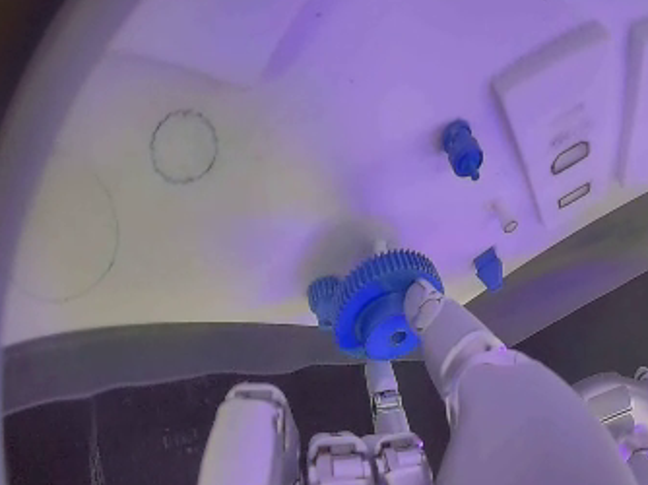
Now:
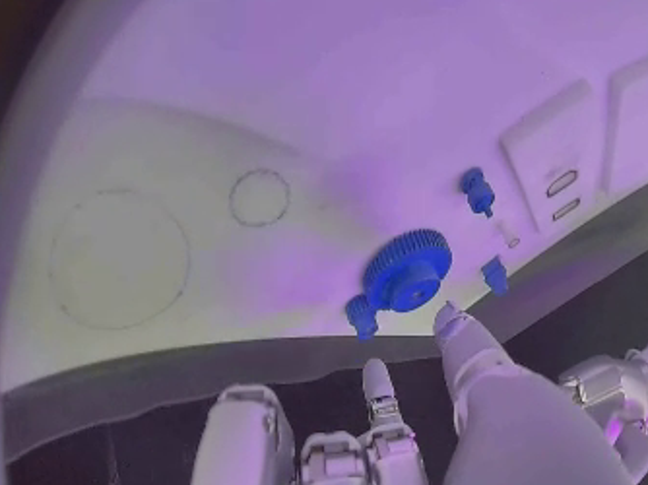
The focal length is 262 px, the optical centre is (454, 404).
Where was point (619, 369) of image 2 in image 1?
[629, 389]
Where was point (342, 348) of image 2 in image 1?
[307, 339]
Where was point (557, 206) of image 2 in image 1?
[564, 189]
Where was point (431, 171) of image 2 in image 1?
[400, 118]
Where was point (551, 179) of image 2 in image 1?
[557, 149]
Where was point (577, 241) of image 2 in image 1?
[585, 242]
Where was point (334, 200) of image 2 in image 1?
[274, 149]
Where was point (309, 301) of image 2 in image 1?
[262, 280]
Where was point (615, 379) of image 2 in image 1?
[625, 400]
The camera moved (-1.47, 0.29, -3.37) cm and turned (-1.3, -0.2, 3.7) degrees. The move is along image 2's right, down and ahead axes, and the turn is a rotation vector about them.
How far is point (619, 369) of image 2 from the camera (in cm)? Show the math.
Match in image 1: (629, 389)
Lens distortion: too large to triangulate
Depth ~ 20.5 cm
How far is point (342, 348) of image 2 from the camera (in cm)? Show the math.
Match in image 1: (307, 339)
Lens distortion: too large to triangulate
Depth ~ 23.8 cm
